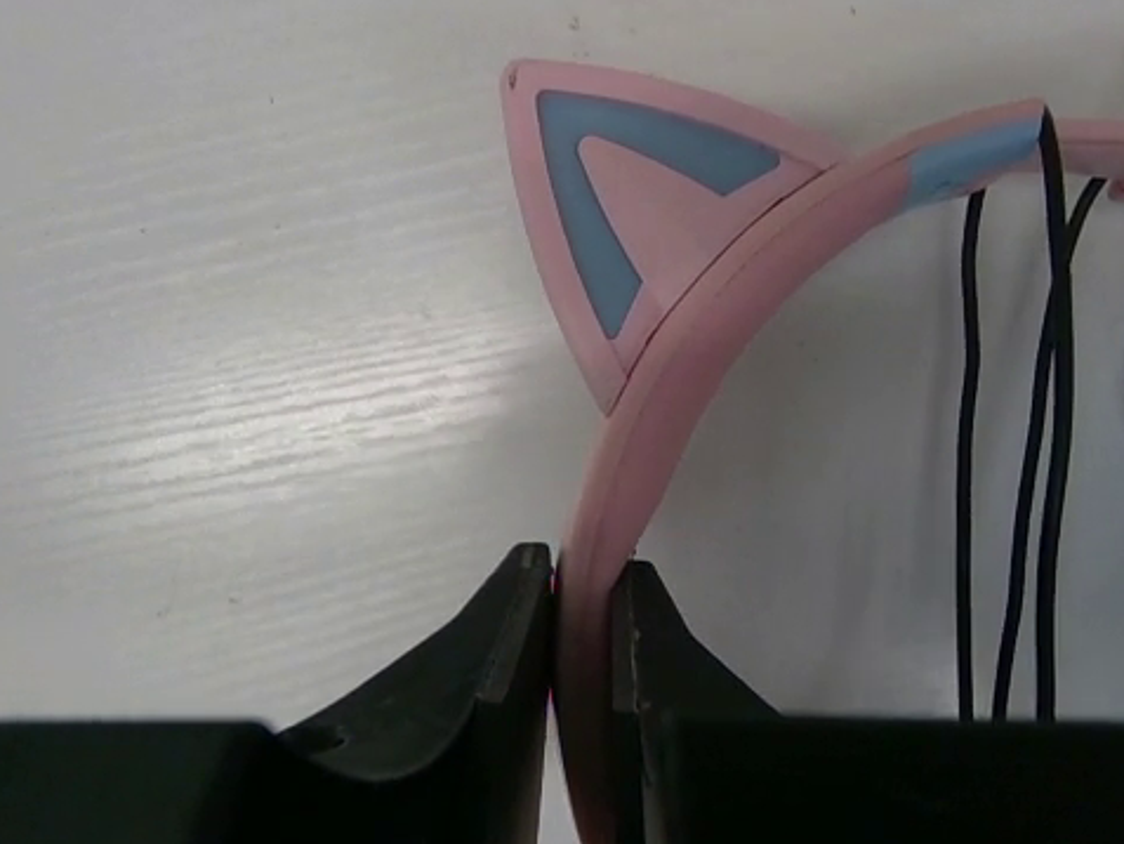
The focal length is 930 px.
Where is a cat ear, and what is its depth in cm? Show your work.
Location: (644, 173)
Opposite edges: (505, 78), (706, 266)
Apparent size = sqrt((706 - 505)**2 + (266 - 78)**2) = 275 px
True size ~ 4.1 cm
Depth = focal length * true size / apparent size = 930 * 4.1 / 275 = 13.9 cm
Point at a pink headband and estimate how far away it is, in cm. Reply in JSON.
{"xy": [670, 260], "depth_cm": 13.5}
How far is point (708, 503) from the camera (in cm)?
19.9
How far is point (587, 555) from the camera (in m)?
0.131
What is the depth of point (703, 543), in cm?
20.1
